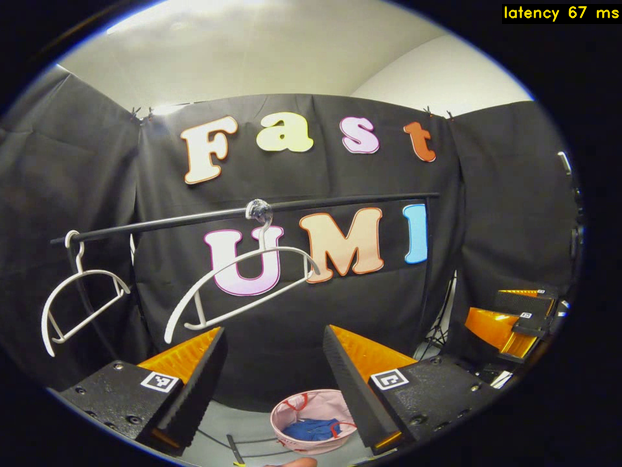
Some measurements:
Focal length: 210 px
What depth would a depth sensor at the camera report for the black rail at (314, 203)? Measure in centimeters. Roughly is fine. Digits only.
35
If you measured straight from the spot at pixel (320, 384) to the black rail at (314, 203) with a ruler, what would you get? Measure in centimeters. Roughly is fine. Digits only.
103
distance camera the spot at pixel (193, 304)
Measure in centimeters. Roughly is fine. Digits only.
68
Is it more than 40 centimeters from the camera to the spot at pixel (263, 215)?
no
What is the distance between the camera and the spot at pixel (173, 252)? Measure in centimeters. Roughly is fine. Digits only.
68
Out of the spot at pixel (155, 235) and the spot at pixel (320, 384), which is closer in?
spot at pixel (155, 235)
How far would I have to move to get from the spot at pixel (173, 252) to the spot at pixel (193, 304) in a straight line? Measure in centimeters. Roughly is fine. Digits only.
25
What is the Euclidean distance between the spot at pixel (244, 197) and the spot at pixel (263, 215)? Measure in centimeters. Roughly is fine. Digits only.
47
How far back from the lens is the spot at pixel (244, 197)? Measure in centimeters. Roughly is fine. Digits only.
75
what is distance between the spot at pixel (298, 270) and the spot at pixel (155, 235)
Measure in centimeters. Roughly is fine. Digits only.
60
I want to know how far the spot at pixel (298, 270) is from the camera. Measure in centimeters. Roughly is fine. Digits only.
78
